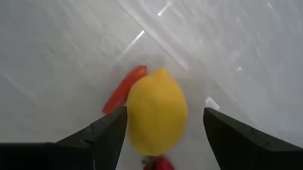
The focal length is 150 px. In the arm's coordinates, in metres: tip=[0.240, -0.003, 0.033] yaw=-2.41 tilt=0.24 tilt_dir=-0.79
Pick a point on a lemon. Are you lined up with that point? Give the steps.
Lemon: at (156, 111)
Going straight down, the gripper lands at: (166, 111)
Gap right in the image: about -0.007 m
Gap up in the image: about 0.001 m
Image right, in the arm's axes = (cos(yaw), sin(yaw)) = (cos(-2.41), sin(-2.41)) = (-0.744, -0.668)
Image up, in the arm's axes = (-sin(yaw), cos(yaw)) = (0.668, -0.744)
Move = gap right * image right + gap up * image up = -0.007 * (-0.744, -0.668) + 0.001 * (0.668, -0.744) = (0.006, 0.004) m
New position = tip + move = (0.240, -0.003) + (0.006, 0.004) = (0.246, 0.001) m
Length of the move = sqrt(0.006^2 + 0.004^2) = 0.007 m
Lined up (within 0.02 m)? 0.007 < 0.02, so yes
